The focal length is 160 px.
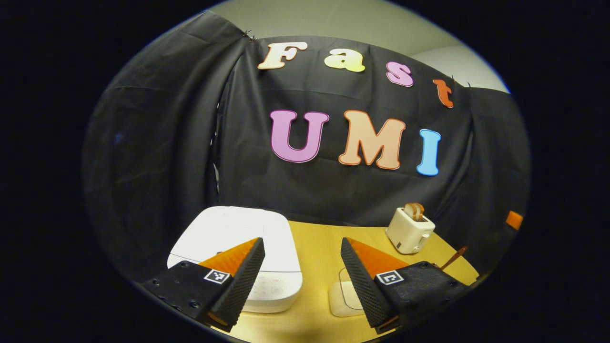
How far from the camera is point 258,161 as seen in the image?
72.8 cm

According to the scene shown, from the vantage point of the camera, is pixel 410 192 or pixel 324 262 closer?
pixel 324 262

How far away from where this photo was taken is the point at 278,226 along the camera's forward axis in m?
0.327

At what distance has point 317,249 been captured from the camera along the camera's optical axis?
0.485 m

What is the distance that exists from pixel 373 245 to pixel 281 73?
1.044 metres

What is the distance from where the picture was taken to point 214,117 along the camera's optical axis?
0.616 metres

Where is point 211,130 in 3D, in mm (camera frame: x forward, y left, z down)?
(623, 461, -245)

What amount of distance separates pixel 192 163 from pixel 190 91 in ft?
1.254

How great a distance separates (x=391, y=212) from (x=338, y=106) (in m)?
0.685

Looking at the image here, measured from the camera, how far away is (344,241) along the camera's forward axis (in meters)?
0.138

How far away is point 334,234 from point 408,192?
0.480m

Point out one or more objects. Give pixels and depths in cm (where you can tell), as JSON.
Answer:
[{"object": "pale shallow container", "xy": [345, 297]}, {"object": "white rice cooker", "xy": [238, 238]}, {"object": "white toaster", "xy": [409, 231], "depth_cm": 41.0}, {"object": "brown handle", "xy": [453, 257]}]

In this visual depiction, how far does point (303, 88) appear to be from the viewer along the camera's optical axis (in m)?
0.649

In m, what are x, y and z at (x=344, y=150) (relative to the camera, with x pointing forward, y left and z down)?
(0.683, -0.185, -0.123)

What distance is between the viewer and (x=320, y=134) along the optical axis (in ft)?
2.252

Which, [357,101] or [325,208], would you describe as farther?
[325,208]

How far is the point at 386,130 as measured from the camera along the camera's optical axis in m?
0.622
